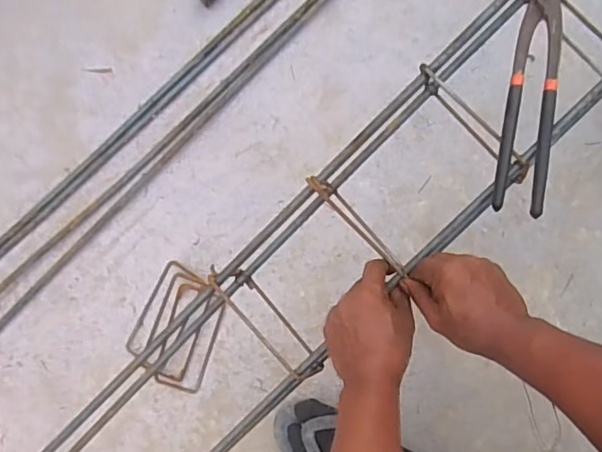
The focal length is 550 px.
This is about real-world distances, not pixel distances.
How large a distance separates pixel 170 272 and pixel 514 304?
0.545m

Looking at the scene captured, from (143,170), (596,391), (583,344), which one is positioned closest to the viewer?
(596,391)

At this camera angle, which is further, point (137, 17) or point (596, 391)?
point (137, 17)

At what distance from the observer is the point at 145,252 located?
2.845 ft

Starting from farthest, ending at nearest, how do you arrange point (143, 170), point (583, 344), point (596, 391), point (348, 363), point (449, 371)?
point (143, 170)
point (449, 371)
point (348, 363)
point (583, 344)
point (596, 391)

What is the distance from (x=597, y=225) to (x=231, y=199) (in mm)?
515

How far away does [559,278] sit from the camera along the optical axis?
676 millimetres

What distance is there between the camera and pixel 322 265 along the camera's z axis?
0.781 m

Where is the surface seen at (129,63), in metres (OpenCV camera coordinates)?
(-0.235, -0.230, 0.901)

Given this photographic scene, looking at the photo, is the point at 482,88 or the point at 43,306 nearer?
the point at 482,88

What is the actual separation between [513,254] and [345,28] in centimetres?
39.3

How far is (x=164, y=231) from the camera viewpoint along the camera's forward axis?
86.1 centimetres

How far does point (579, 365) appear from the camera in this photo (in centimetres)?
35.1

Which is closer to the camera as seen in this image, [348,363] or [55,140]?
[348,363]

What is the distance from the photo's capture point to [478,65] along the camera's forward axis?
29.60 inches

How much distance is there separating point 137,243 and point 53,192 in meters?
0.152

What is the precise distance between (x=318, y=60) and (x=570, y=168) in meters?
0.380

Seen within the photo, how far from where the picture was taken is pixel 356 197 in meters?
0.769

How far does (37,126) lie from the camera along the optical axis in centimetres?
94.4

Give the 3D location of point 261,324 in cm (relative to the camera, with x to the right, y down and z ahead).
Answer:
(-4.8, 14.5, 79.9)

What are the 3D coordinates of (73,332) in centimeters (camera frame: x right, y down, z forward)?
(-33.1, 16.8, 90.0)

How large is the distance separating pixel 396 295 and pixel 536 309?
291 mm

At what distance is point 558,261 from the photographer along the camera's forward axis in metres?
0.679
